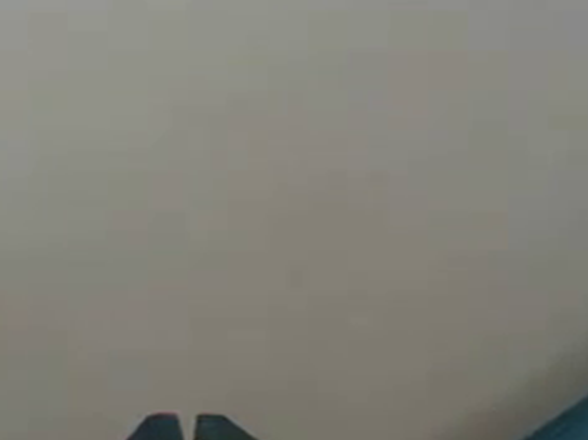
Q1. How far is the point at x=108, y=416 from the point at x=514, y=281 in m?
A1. 0.088 metres

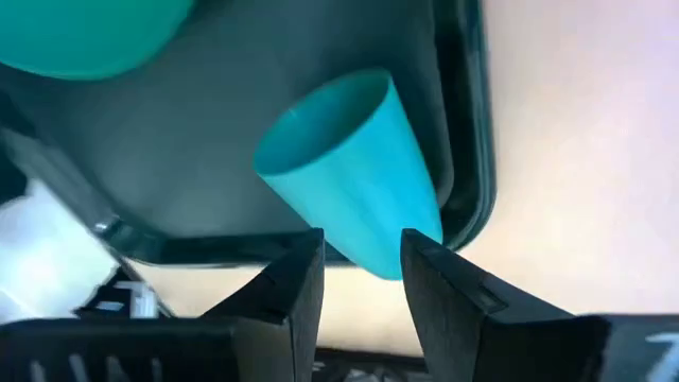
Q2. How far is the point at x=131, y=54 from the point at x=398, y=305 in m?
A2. 0.276 metres

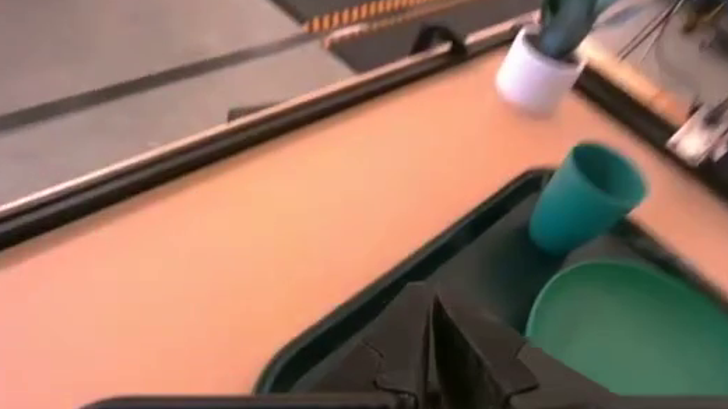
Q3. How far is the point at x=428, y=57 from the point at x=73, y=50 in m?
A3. 1.738 metres

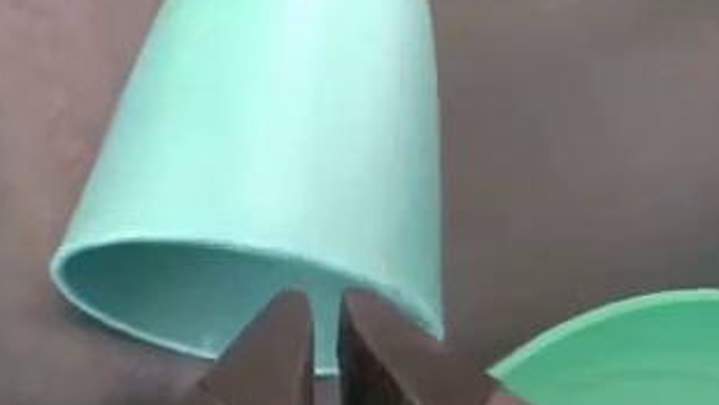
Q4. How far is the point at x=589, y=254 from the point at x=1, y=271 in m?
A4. 0.172 metres

